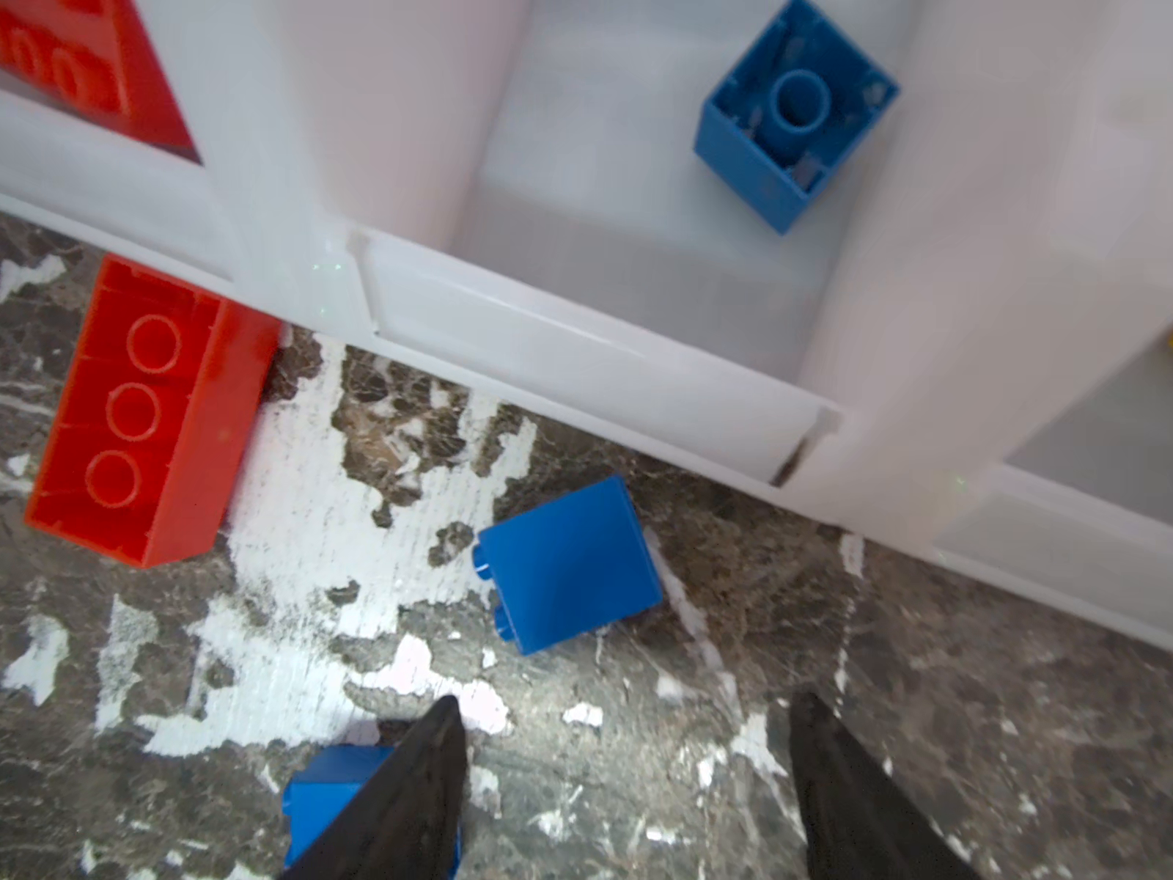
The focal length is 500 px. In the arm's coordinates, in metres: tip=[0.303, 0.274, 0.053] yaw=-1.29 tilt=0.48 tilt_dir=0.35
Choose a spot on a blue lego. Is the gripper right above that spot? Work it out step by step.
Blue lego: at (570, 563)
Going straight down, the gripper lands at: (624, 634)
Offset right in the image ≈ -0.013 m
Offset up in the image ≈ 0.023 m
Image right, in the arm's axes = (cos(yaw), sin(yaw)) = (cos(-1.29), sin(-1.29)) = (0.277, -0.961)
Image up, in the arm's axes = (-sin(yaw), cos(yaw)) = (0.961, 0.277)
Move = offset right * image right + offset up * image up = -0.013 * (0.277, -0.961) + 0.023 * (0.961, 0.277) = (0.019, 0.019) m
Target = tip + move = (0.303, 0.274) + (0.019, 0.019) = (0.322, 0.293) m
Length of the move = sqrt(0.019^2 + 0.019^2) = 0.027 m
Lined up (within 0.02 m)? 0.027 >= 0.02, so no
